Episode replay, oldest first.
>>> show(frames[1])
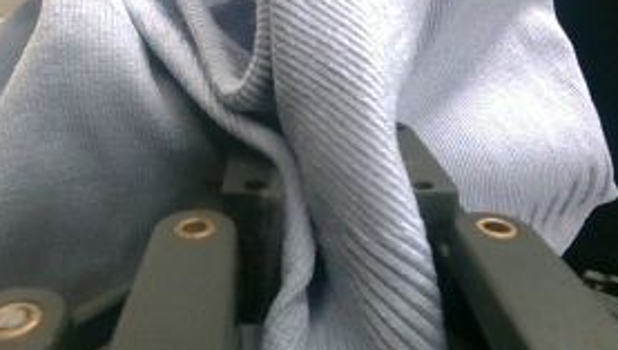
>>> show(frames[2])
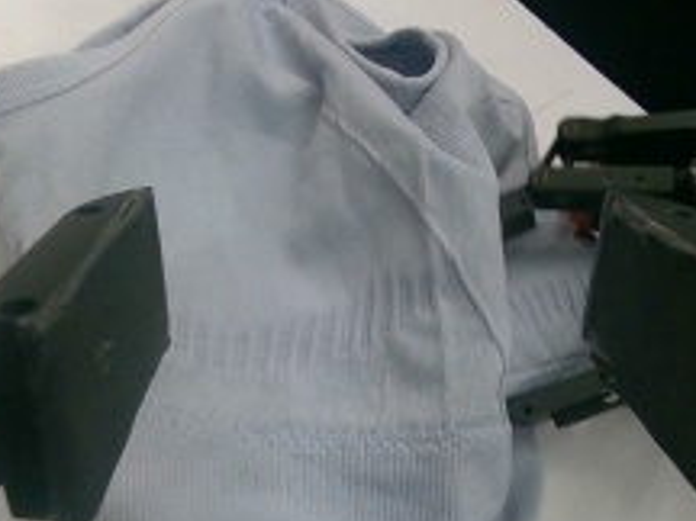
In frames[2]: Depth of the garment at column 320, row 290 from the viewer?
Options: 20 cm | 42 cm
20 cm
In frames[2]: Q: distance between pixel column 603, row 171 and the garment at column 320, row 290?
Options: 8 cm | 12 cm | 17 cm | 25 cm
12 cm
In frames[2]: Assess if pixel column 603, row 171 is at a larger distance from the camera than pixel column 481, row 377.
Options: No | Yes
Yes
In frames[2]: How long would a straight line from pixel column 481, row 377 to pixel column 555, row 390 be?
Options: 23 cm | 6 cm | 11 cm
6 cm
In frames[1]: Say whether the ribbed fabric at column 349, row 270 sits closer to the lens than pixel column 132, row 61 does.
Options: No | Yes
Yes
